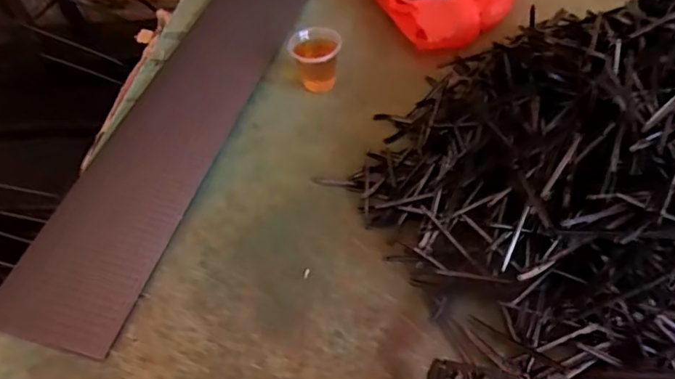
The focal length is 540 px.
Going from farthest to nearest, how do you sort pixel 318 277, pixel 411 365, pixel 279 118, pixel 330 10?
pixel 330 10
pixel 279 118
pixel 318 277
pixel 411 365

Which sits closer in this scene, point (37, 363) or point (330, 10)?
point (37, 363)

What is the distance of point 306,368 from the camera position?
1.555 feet

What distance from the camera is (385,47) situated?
0.726m

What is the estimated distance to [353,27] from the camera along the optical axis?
754 millimetres

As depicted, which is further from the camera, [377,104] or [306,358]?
[377,104]

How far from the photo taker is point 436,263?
0.510 m

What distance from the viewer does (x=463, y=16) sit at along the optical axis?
2.247 ft

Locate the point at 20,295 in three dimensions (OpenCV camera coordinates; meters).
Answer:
(-0.306, 0.103, 0.520)

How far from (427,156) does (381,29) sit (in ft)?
0.836

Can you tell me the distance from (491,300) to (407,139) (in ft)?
0.707

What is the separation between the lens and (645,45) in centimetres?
47.6

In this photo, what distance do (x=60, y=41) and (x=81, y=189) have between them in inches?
29.40

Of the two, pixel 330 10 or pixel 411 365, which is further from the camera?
pixel 330 10

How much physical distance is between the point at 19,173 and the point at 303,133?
2.562 feet

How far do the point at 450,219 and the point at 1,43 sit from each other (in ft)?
3.429

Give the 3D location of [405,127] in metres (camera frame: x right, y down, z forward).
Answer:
(0.079, -0.073, 0.633)

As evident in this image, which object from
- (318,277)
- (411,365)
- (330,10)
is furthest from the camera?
(330,10)

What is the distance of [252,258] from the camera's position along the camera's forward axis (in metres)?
0.553

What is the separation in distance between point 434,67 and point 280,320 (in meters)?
0.387

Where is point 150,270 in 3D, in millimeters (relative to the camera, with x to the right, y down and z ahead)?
(-188, 81, 539)

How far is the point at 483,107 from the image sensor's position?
0.584 meters

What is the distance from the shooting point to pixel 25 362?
48.9 cm
